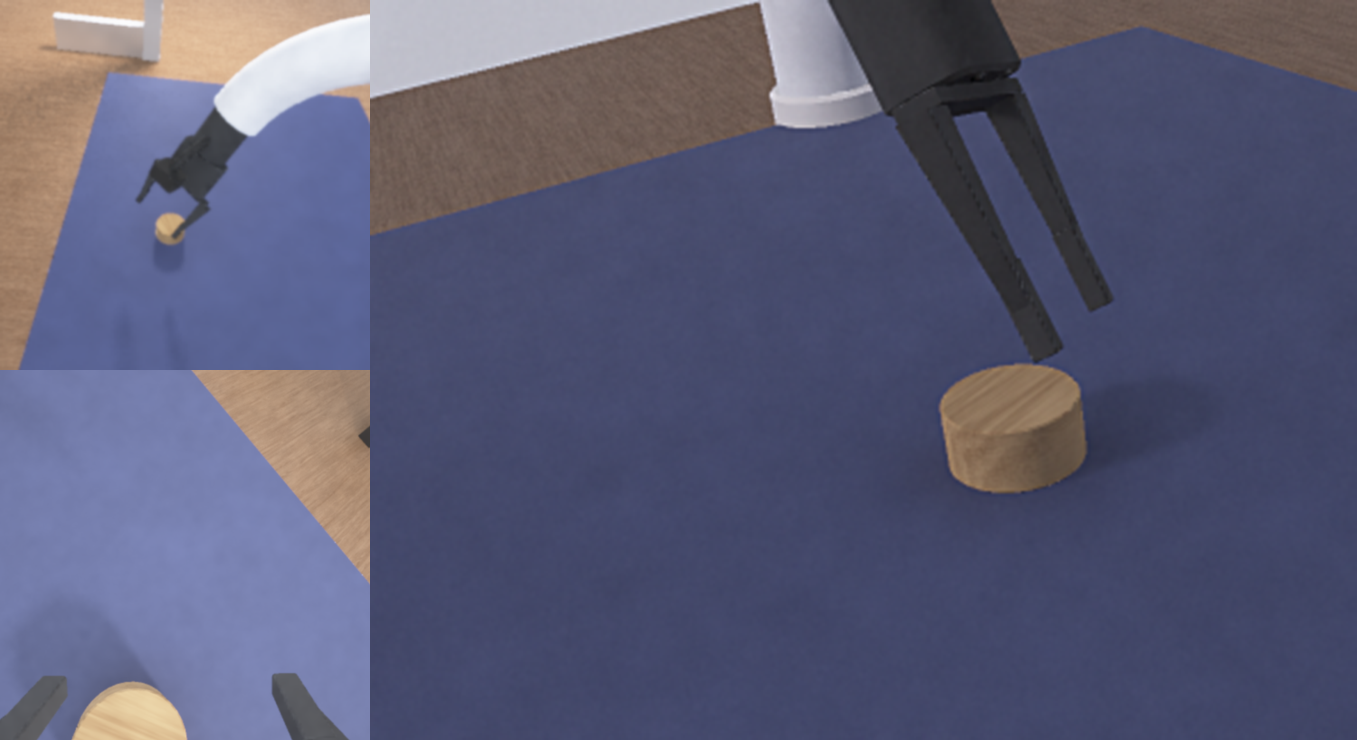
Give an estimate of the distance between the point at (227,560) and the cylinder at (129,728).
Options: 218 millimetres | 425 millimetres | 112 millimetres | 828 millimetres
112 millimetres
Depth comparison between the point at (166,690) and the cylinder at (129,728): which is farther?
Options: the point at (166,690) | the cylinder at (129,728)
the point at (166,690)
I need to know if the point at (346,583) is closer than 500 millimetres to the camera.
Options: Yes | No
Yes
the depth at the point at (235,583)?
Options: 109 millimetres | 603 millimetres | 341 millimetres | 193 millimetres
193 millimetres
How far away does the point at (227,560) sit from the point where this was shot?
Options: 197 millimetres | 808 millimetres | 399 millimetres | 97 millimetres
197 millimetres
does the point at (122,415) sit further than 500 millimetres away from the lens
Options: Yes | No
No
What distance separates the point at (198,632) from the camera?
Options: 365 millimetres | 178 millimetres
178 millimetres
